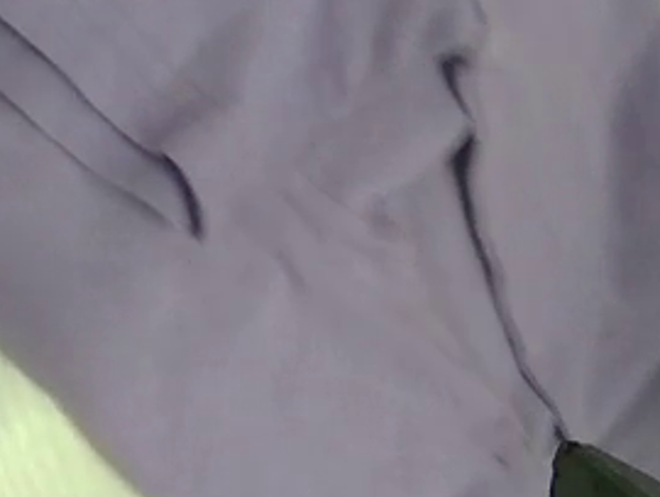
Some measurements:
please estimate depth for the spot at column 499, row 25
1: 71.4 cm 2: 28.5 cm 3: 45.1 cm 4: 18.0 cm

2

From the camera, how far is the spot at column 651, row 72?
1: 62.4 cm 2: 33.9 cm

2

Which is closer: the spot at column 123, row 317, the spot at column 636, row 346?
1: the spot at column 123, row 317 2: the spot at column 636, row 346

1

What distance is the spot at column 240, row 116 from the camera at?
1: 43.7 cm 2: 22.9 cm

2

